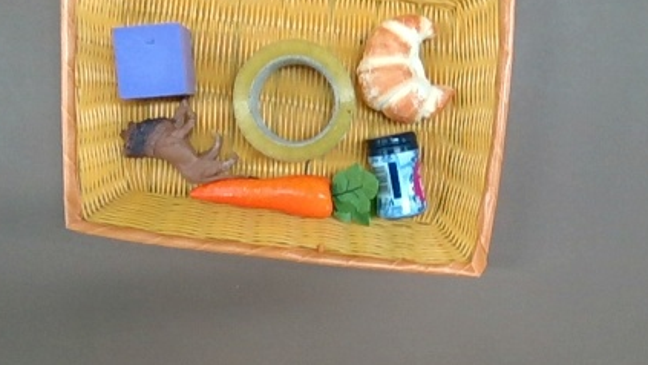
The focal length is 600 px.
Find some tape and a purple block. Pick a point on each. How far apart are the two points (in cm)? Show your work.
Tape: at (281, 54), depth ≈ 55.3 cm
Purple block: at (153, 54), depth ≈ 52.1 cm
Difference in the image plane ≈ 11.0 cm
Depth difference = 55.3 − 52.1 = 3.2 cm
Distance = √(difference in the image plane² + depth difference²) = √(11.0² + 3.2²) = 11.5 cm
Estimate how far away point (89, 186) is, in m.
0.553
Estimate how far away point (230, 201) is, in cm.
58.5
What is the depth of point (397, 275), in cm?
61.4
